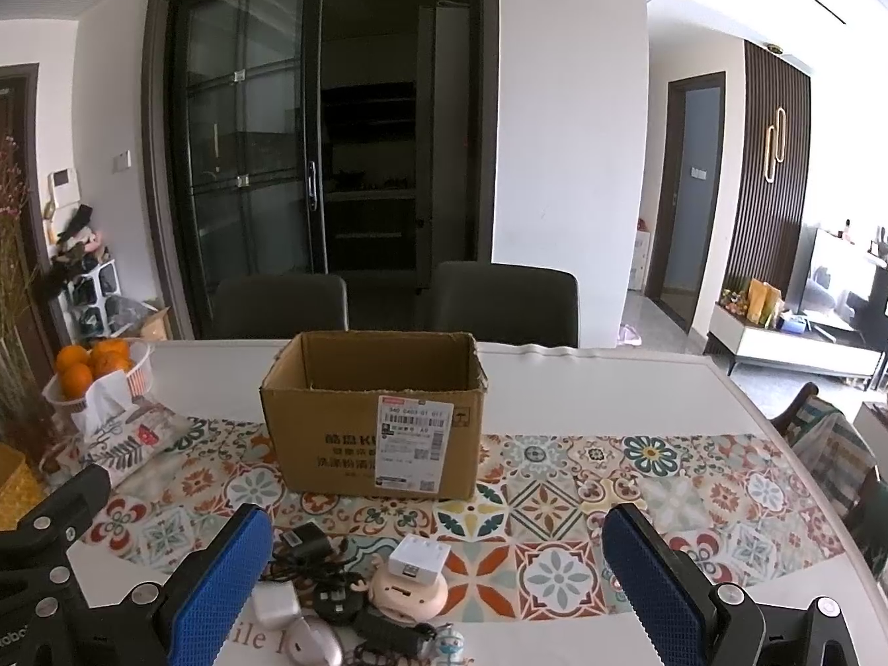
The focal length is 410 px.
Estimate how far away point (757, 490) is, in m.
0.46
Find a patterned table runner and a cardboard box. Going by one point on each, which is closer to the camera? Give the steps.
Patterned table runner: at (723, 498), depth ≈ 45.9 cm
Cardboard box: at (366, 415), depth ≈ 40.9 cm
Depths: 40.9 < 45.9
Answer: cardboard box
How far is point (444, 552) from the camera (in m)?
0.37
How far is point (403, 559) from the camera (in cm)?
34.7
